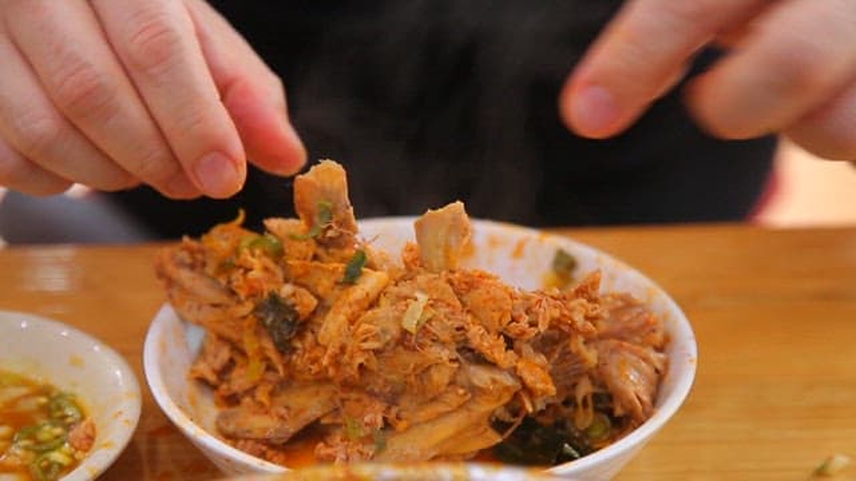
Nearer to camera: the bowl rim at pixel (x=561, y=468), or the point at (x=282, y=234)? the bowl rim at pixel (x=561, y=468)
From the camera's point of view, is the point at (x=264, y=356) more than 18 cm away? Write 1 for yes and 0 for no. 1
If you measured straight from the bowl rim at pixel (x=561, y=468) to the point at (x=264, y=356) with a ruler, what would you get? ~9.0 cm
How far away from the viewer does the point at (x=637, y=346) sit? ~42.6 cm
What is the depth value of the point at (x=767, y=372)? ~46.8 cm
